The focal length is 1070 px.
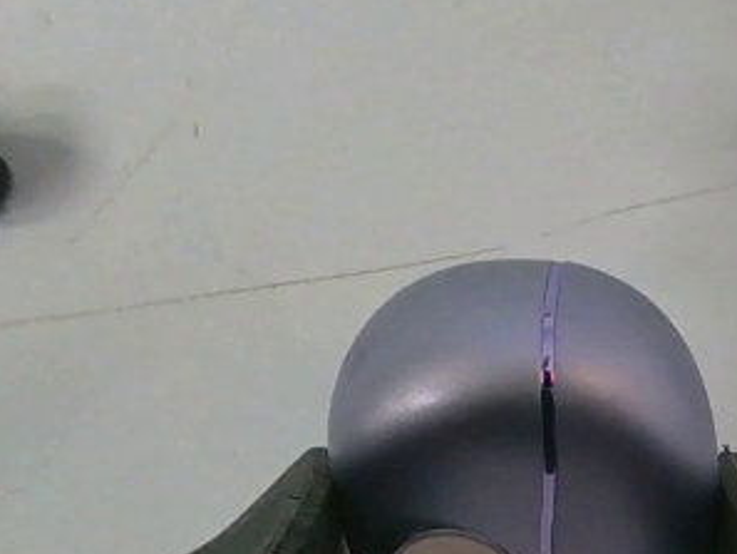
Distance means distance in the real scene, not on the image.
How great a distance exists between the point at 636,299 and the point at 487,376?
0.080 feet

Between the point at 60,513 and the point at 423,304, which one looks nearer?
the point at 423,304

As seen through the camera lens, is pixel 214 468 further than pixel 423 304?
Yes

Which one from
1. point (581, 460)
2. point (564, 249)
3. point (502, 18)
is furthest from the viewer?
point (564, 249)

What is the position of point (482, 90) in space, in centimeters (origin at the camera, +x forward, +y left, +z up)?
(20.4, -2.2, 3.5)

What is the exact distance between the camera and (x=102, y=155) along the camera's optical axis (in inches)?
7.96

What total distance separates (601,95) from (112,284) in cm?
10.1

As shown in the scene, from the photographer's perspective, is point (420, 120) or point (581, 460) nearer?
point (581, 460)

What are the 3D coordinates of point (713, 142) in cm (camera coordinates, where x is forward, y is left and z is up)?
(21.4, -7.1, 2.8)

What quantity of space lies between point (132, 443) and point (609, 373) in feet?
0.461

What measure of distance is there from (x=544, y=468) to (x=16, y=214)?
0.126 meters

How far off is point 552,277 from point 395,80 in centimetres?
8.7

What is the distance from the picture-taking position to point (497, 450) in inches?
4.51

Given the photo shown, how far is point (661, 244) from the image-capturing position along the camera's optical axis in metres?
0.224

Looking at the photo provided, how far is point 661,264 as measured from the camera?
0.226 meters

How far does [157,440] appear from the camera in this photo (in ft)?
0.759

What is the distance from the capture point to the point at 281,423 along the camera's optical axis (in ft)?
0.765

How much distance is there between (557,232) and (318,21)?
0.064 meters

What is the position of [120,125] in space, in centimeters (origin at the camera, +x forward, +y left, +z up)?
(20.0, 4.3, 2.6)

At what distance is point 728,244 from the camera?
0.226 metres

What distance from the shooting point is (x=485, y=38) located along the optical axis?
19.9 cm

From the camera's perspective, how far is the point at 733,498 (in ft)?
0.385

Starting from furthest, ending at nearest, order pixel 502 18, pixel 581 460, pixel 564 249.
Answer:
pixel 564 249 > pixel 502 18 > pixel 581 460
